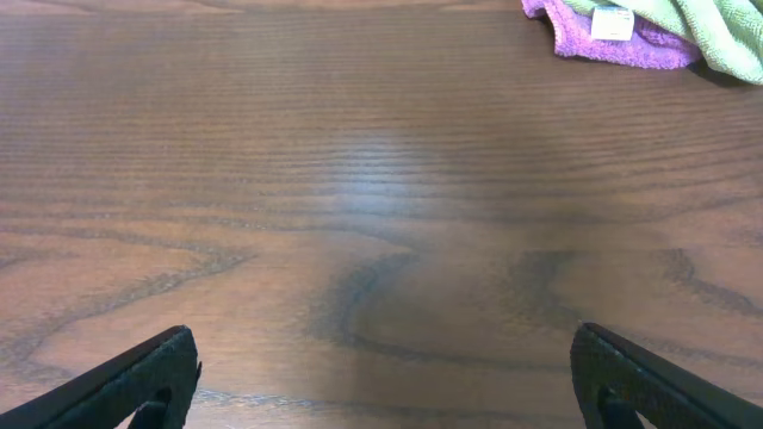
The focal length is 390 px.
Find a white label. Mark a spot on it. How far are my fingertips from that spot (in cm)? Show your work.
Where the fingertips would meet: at (377, 354), depth ≈ 9.5 cm
White label: at (613, 17), depth ≈ 22.5 cm
Ahead = object depth - fingertip depth = 22.5 - 9.5 = 13.0 cm
Right of the fingertips ≈ 13.8 cm
Down from the fingertips ≈ -15.0 cm
Total distance = √(ahead² + right² + down²) = √(13.0² + 13.8² + (-15.0)²) = 24.2 cm
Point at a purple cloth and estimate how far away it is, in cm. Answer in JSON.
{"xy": [656, 49], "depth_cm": 23.7}
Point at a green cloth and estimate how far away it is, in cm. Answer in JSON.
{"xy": [719, 24], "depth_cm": 21.1}
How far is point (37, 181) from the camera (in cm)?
20.9
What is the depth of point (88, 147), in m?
0.219
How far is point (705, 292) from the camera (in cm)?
18.3
